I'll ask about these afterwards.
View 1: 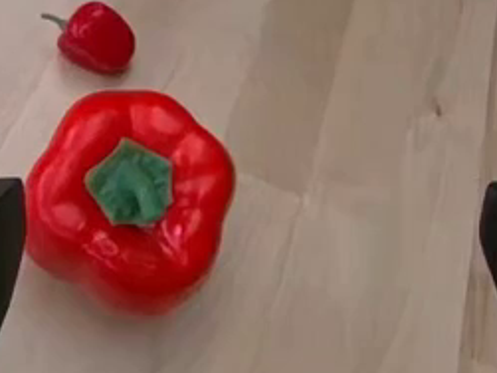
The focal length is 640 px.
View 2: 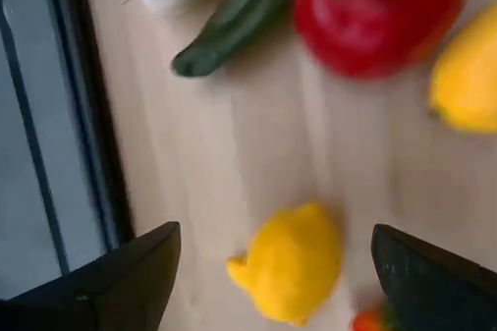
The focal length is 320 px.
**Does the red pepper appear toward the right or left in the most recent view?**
right

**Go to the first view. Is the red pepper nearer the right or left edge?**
left

